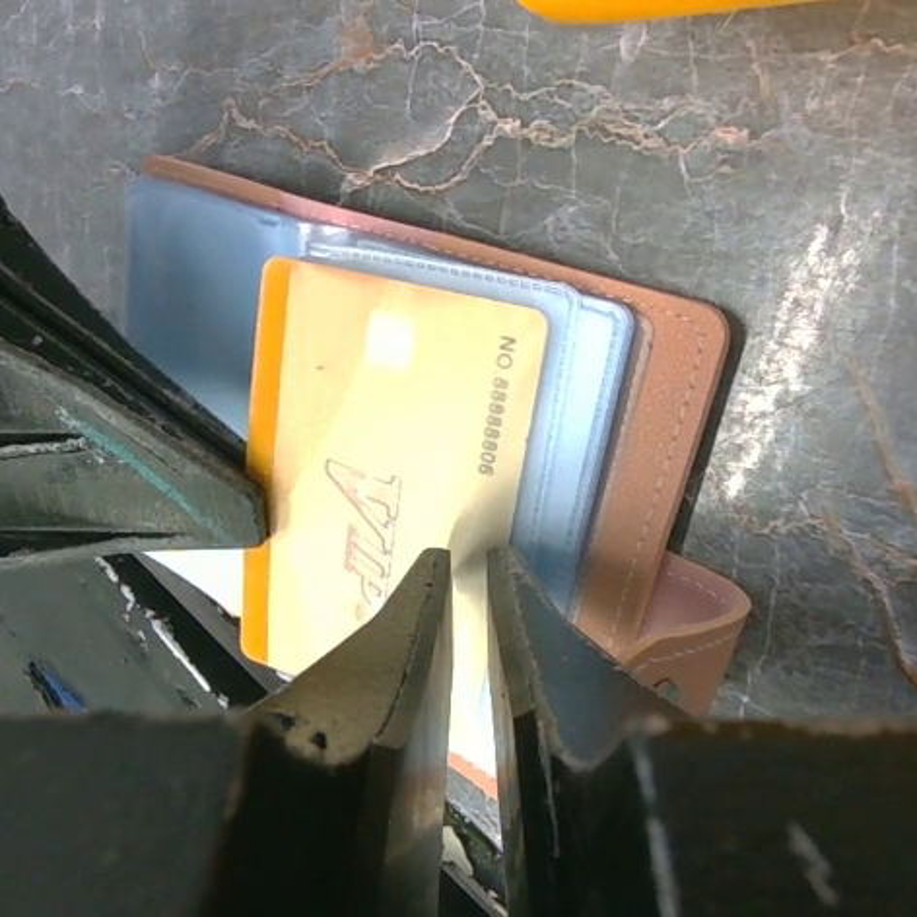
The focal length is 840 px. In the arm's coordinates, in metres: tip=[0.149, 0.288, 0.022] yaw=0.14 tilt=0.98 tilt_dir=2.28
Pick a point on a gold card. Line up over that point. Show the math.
Gold card: at (393, 360)
Where the gripper would land: (518, 552)
Gap right in the picture ≈ -0.013 m
Gap up in the picture ≈ 0.036 m
Picture right, in the arm's axes = (cos(yaw), sin(yaw)) = (cos(0.14), sin(0.14)) = (0.990, 0.140)
Picture up, in the arm's axes = (-sin(yaw), cos(yaw)) = (-0.140, 0.990)
Move = gap right · picture right + gap up · picture up = -0.013 · (0.990, 0.140) + 0.036 · (-0.140, 0.990) = (-0.018, 0.034) m
Goal = tip + move = (0.149, 0.288) + (-0.018, 0.034) = (0.131, 0.322) m
Distance to move = √((-0.018)² + 0.034²) = 0.038 m
Lined up before moving (within 0.02 m)? 0.038 ≥ 0.02, so no
